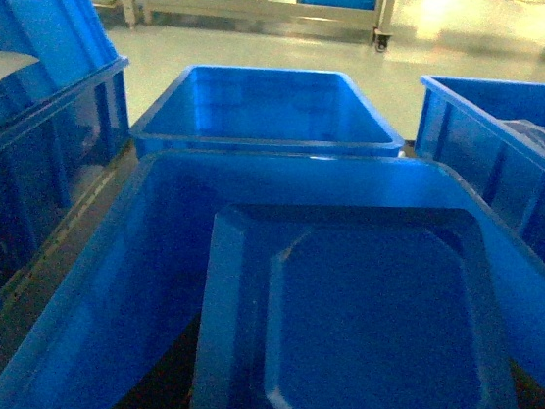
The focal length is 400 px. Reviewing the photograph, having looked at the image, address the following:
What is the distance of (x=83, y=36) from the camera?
2.187 feet

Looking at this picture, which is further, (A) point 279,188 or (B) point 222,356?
(A) point 279,188

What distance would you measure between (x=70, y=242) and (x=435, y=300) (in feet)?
1.86

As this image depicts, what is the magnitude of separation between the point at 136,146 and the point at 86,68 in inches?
11.44

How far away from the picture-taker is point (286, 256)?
0.07 m

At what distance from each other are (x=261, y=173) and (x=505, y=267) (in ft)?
0.81

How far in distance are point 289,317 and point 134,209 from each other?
299 mm

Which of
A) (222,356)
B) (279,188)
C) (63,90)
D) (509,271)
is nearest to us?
(222,356)

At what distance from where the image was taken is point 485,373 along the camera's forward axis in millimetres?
58

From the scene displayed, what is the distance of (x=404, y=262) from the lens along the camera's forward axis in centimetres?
6.5

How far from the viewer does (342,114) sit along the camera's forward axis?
2.483 ft

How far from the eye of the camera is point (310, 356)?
0.198 feet

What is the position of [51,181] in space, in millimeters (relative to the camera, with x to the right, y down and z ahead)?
(-305, -31, 566)

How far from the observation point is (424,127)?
2.680 ft

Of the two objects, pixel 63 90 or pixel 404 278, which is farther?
pixel 63 90

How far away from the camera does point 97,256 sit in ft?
0.87

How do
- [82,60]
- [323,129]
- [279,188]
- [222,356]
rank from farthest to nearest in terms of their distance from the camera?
[323,129]
[82,60]
[279,188]
[222,356]

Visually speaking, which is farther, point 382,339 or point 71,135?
point 71,135

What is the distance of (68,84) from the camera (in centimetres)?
58.2

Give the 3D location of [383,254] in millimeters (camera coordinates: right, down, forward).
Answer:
(19, 8, 66)

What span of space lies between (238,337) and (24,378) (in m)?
0.18

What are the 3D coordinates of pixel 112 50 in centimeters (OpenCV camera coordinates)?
(-29.8, -28.8, 75.6)
